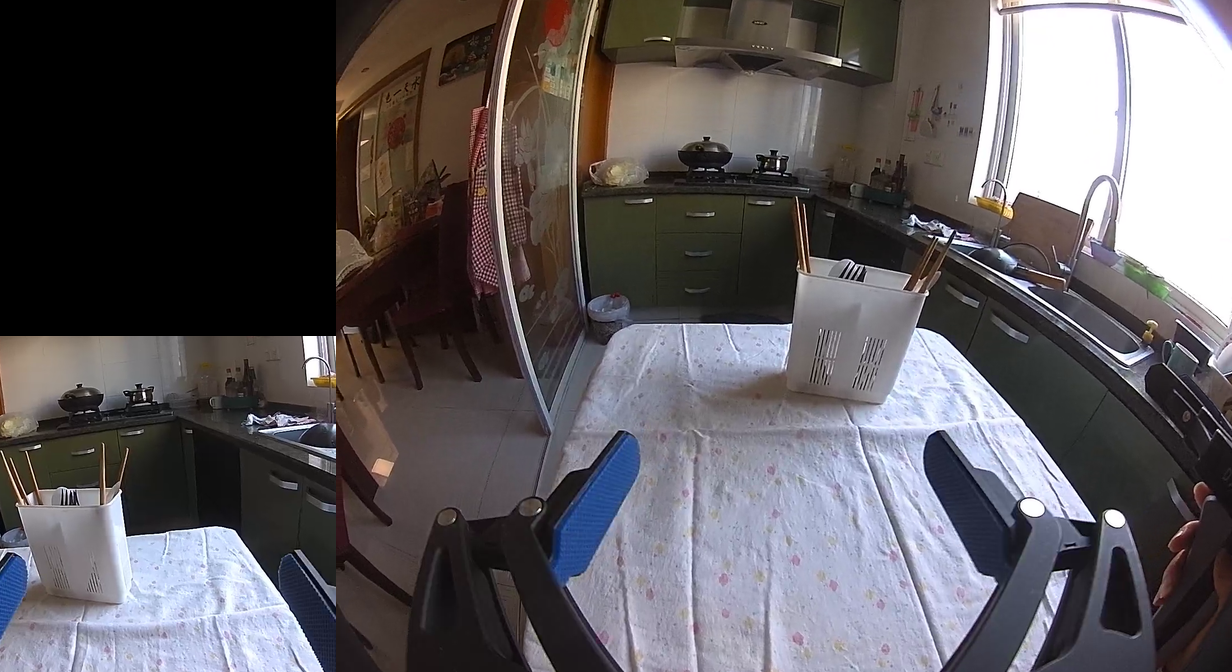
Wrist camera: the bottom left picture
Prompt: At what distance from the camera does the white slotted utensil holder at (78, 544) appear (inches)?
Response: 15.7 inches

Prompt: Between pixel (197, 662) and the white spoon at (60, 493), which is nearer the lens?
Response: Pixel (197, 662)

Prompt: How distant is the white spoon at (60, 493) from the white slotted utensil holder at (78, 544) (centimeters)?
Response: 8.5 centimeters

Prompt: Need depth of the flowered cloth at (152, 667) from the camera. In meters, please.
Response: 0.322 meters

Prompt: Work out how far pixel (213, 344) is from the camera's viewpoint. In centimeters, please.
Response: 228.8 centimeters

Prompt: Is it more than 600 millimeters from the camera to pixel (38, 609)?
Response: No

